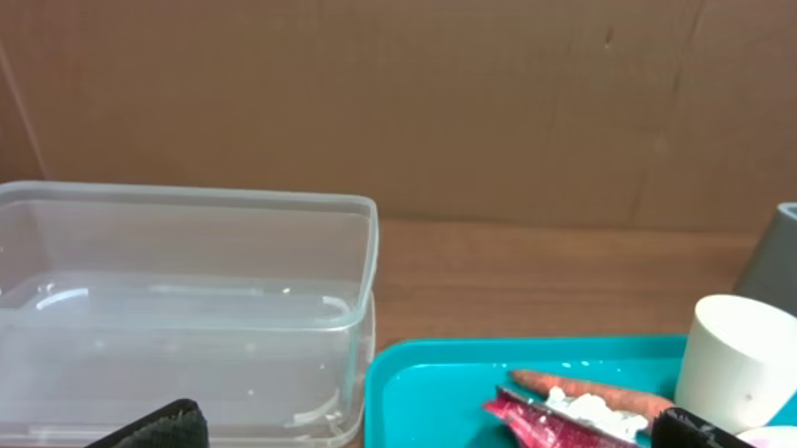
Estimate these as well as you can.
Lateral shift needed to align the end effector with the teal tray at <434, 379>? (Unit: mm) 3 mm right
Should the hand be moved left or right to match up with the carrot stick at <646, 404>? right
find the forward offset of the carrot stick at <646, 404> from the fingertips along the tool axis
(Unit: mm) 178 mm
Report the depth value at the teal tray at <434, 379>. (Unit: mm) 371 mm
